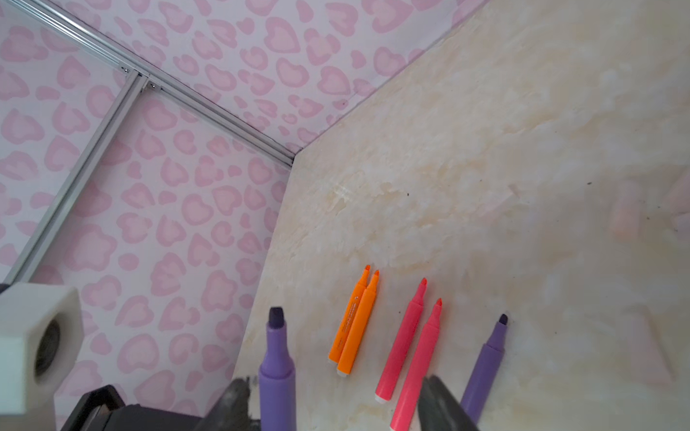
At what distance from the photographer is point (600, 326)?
22.6 cm

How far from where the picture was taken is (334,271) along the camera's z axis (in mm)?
502

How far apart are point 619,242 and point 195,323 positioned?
2.394ft

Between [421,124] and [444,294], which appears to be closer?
[444,294]

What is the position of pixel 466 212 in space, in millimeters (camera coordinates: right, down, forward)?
(127, -3, 348)

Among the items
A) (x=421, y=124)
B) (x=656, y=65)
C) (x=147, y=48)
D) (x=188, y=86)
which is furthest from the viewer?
(x=188, y=86)

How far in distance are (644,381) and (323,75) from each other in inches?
24.82

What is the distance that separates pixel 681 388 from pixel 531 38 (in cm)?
32.8

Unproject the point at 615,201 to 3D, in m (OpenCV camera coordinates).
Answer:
(0.196, -0.010, 0.247)

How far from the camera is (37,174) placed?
591 mm

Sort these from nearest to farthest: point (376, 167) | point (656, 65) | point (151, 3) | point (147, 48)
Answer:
point (656, 65)
point (376, 167)
point (151, 3)
point (147, 48)

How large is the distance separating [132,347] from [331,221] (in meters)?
0.460

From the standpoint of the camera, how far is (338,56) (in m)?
0.624

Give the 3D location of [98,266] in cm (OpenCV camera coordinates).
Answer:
(-48.3, 9.4, 62.2)

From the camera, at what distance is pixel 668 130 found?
0.238 metres

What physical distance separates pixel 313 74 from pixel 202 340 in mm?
585

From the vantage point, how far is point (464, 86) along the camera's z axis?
1.402ft

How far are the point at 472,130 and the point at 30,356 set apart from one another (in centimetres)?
40.2

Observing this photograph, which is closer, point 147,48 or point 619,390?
point 619,390

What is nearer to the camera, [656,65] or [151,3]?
[656,65]

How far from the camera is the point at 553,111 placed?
313 mm

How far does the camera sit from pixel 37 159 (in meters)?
0.595

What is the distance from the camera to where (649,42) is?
27.0cm
